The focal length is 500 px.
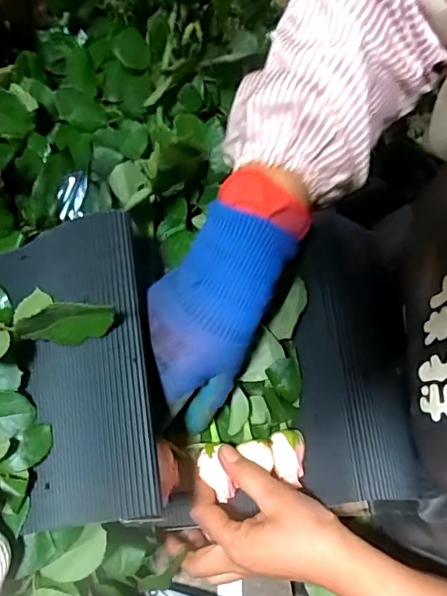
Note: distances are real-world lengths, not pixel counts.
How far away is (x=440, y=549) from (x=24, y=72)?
55.6 cm

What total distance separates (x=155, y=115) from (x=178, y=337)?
0.269 metres

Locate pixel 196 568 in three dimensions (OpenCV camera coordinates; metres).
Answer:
(-0.022, 0.222, 0.373)

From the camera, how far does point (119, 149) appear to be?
533mm

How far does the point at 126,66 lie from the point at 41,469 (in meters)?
0.414

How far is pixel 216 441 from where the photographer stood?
41.7 centimetres

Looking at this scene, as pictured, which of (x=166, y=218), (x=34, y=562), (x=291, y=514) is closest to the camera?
(x=34, y=562)

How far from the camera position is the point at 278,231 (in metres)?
0.353

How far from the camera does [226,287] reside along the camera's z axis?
356 millimetres

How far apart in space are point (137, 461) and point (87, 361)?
7.7 cm

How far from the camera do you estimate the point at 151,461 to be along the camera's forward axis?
11.60 inches

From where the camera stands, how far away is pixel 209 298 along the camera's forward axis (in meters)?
0.354

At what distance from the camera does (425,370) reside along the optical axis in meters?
0.300

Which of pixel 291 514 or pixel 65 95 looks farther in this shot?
pixel 65 95

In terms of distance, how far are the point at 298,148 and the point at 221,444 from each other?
0.721 feet

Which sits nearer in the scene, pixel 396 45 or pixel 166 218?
pixel 396 45

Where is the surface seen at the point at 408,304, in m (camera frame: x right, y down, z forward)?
(0.115, 0.008, 0.336)

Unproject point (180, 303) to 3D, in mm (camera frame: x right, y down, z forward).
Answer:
(-31, 7, 358)

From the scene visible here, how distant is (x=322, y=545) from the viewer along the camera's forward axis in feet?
1.096

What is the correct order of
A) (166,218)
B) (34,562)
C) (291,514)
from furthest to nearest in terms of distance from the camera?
1. (166,218)
2. (291,514)
3. (34,562)

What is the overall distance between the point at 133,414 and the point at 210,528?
12.2 cm

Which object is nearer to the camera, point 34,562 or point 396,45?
point 34,562

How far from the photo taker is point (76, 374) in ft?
1.065
